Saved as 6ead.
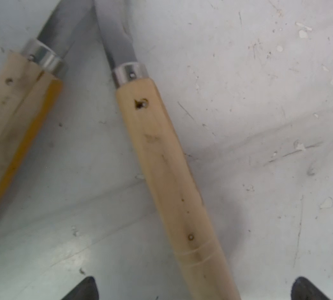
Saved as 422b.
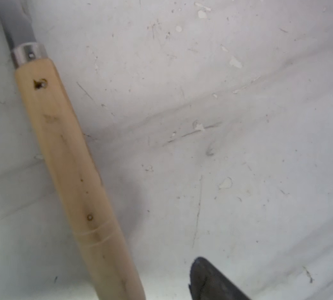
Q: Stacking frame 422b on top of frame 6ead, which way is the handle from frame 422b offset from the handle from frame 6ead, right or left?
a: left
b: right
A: a
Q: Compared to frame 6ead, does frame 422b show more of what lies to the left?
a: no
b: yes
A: a
